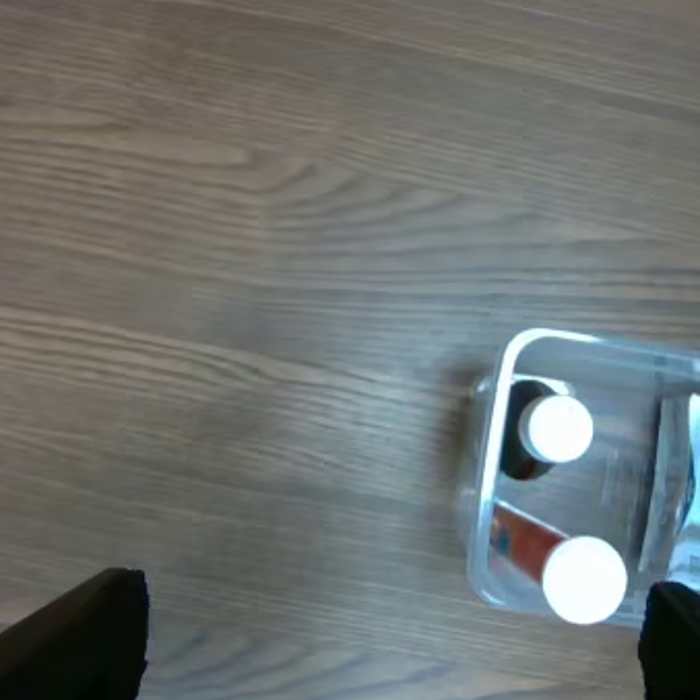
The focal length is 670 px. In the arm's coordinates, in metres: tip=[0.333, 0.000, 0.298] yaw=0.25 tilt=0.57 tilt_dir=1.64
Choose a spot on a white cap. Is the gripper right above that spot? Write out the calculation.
White cap: pixel (585, 577)
Spot straight below the gripper: (328, 479)
Gap right in the picture ≈ 0.099 m
Gap up in the picture ≈ -0.030 m
Picture right, in the arm's axes = (cos(yaw), sin(yaw)) = (cos(0.25), sin(0.25)) = (0.969, 0.247)
Picture up, in the arm's axes = (-sin(yaw), cos(yaw)) = (-0.247, 0.969)
Move = gap right * picture right + gap up * picture up = 0.099 * (0.969, 0.247) + (-0.030) * (-0.247, 0.969) = (0.103, -0.005) m
Goal = tip + move = (0.333, 0.000) + (0.103, -0.005) = (0.436, -0.005) m
Length of the move = sqrt(0.103^2 + (-0.005)^2) = 0.103 m
Lined up (within 0.02 m)? 0.103 >= 0.02, so no
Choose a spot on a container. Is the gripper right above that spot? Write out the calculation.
Container: pixel (585, 498)
Spot straight below the gripper: (328, 479)
Gap right in the picture ≈ 0.157 m
Gap up in the picture ≈ -0.010 m
Picture right, in the arm's axes = (cos(yaw), sin(yaw)) = (cos(0.25), sin(0.25)) = (0.969, 0.247)
Picture up, in the arm's axes = (-sin(yaw), cos(yaw)) = (-0.247, 0.969)
Move = gap right * picture right + gap up * picture up = 0.157 * (0.969, 0.247) + (-0.010) * (-0.247, 0.969) = (0.155, 0.029) m
Goal = tip + move = (0.333, 0.000) + (0.155, 0.029) = (0.488, 0.029) m
Length of the move = sqrt(0.155^2 + 0.029^2) = 0.158 m
Lined up (within 0.02 m)? 0.158 >= 0.02, so no
